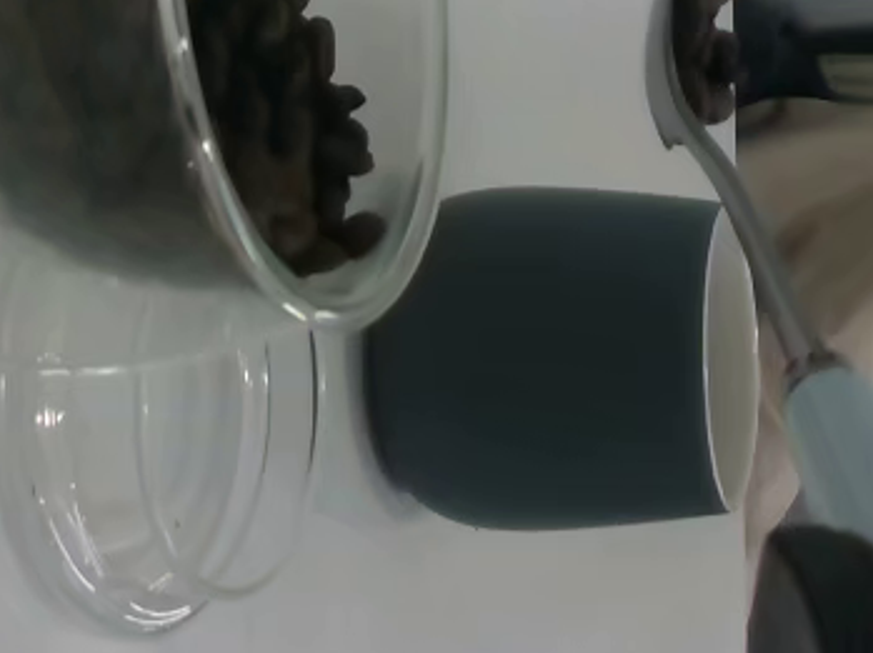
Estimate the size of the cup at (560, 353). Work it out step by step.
Real size ≈ 8.8 cm
Edges: (560, 191), (560, 526)
Size in the image = 526 - 191 = 335 px
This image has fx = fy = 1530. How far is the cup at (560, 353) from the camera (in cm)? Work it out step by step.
Distance from the camera = focal length · real size / size in the image = 1530 · 8.8 / 335 = 40.2 cm
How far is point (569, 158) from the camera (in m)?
0.594
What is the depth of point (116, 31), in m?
0.181
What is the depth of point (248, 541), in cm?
34.2
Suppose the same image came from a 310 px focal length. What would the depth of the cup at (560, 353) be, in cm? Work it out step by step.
Distance from the camera = focal length · real size / size in the image = 310 · 8.8 / 335 = 8.1 cm
